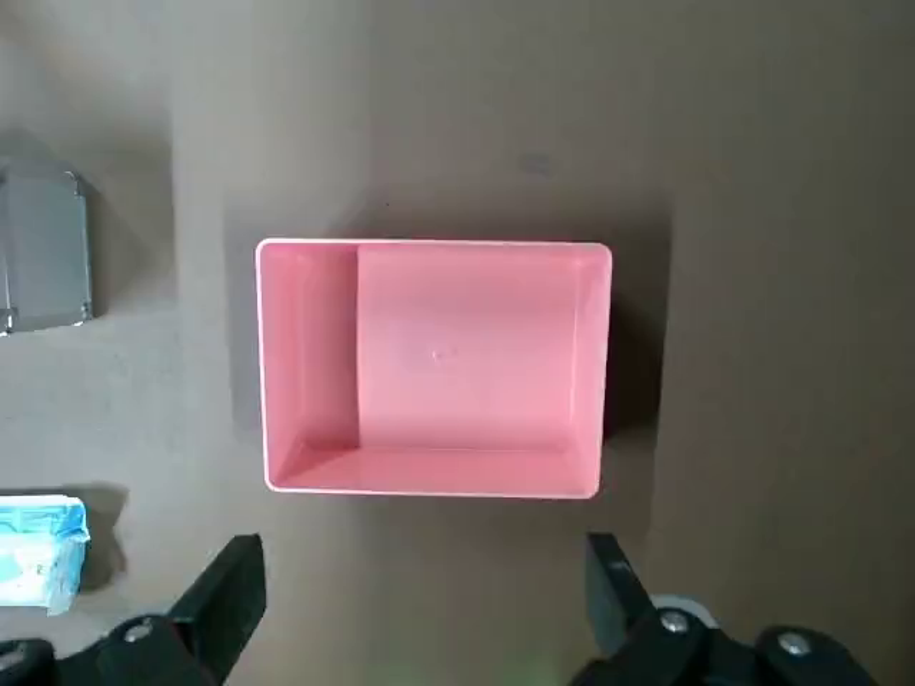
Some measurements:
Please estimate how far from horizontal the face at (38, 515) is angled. approx. 31 degrees
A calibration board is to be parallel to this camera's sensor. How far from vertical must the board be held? approx. 82 degrees
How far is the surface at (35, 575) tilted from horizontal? approx. 10 degrees
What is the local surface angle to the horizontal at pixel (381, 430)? approx. 1 degree
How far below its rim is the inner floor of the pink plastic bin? approx. 0.10 m
